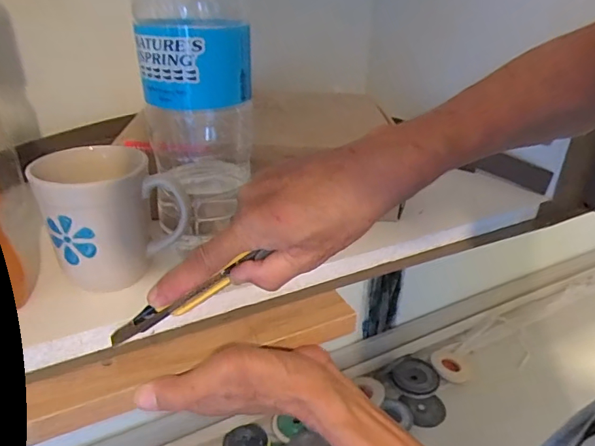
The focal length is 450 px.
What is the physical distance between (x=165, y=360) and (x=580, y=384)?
1.116 meters

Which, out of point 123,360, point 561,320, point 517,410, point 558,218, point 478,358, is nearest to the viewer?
point 123,360

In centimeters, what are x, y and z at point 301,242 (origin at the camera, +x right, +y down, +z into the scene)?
(0.3, 1.2, 26.8)

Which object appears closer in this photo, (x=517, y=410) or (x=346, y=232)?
(x=346, y=232)

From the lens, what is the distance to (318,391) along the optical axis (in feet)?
0.944

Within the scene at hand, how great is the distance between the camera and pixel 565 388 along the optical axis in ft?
3.466

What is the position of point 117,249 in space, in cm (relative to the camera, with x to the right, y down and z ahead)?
(-12.7, 1.9, 31.7)

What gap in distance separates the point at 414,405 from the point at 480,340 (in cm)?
29.5

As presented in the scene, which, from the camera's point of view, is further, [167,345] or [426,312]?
[426,312]

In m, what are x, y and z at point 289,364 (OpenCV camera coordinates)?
(-0.005, 0.093, 0.296)

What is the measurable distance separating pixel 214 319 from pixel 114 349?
7.1 cm

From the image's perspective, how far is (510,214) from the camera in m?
0.473

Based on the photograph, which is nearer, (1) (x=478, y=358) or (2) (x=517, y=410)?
(2) (x=517, y=410)

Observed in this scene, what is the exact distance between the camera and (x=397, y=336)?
1.115 metres

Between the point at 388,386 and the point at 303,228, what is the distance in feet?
2.797

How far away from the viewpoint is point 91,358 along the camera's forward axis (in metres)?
0.303

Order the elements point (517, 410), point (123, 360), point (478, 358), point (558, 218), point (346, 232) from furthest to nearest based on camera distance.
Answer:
1. point (478, 358)
2. point (517, 410)
3. point (558, 218)
4. point (123, 360)
5. point (346, 232)

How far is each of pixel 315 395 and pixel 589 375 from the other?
110.2 centimetres

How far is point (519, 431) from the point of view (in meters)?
0.927

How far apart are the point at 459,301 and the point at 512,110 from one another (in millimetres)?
1014

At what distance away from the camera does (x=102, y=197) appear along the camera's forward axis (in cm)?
29.1

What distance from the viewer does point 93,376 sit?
0.290m

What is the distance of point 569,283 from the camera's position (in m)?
1.386
